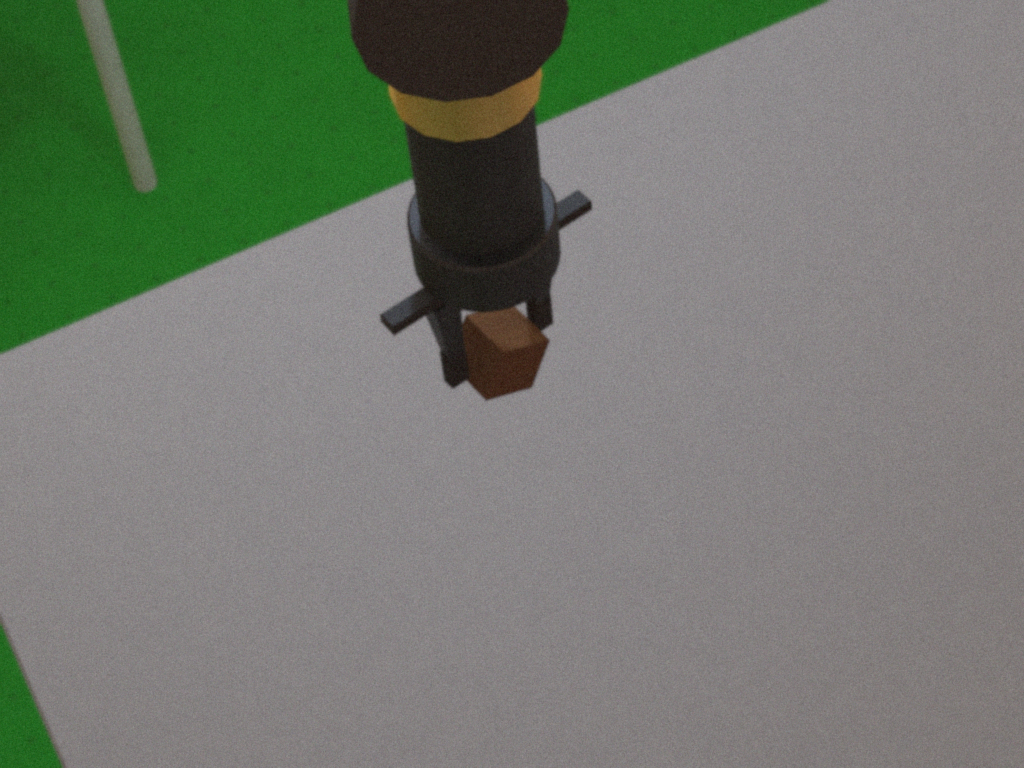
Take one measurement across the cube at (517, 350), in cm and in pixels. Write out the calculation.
True size ≈ 3.5 cm
Endpoints: (467, 358), (546, 347)
Apparent size = √((546 - 467)² + (358 - 347)²) = 80 px
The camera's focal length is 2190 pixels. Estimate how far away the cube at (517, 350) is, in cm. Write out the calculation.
Distance = focal length · true size / apparent size = 2190 · 3.5 / 80 = 95.8 cm
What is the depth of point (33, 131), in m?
2.70
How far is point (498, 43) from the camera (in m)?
0.75
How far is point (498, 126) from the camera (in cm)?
80.6
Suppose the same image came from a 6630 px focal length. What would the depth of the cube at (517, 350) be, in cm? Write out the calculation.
Distance = focal length · true size / apparent size = 6630 · 3.5 / 80 = 290.1 cm
